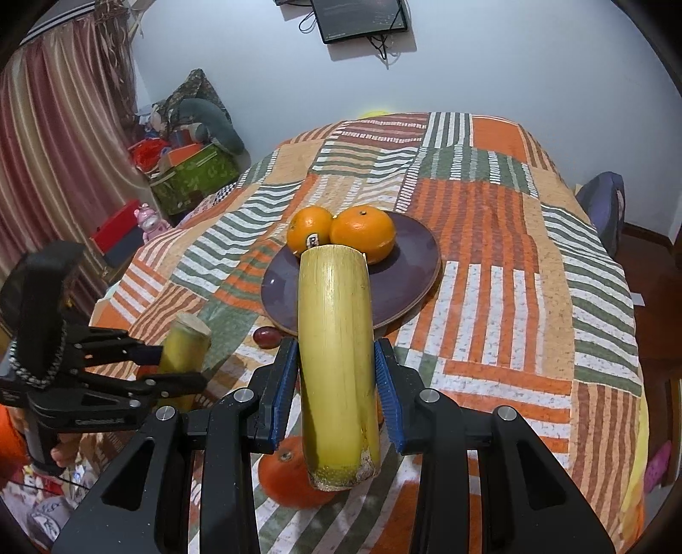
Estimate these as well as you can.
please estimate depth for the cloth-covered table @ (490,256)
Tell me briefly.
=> The camera sees the cloth-covered table @ (490,256) at a depth of 238 millimeters.
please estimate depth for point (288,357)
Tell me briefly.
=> The camera sees point (288,357) at a depth of 103 millimeters.
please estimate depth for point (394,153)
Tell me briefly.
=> The camera sees point (394,153) at a depth of 453 millimeters.
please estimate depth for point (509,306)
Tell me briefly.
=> The camera sees point (509,306) at a depth of 192 millimeters.
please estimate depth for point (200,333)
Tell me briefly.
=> The camera sees point (200,333) at a depth of 186 millimeters.
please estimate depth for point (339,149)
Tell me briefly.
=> The camera sees point (339,149) at a depth of 486 millimeters.
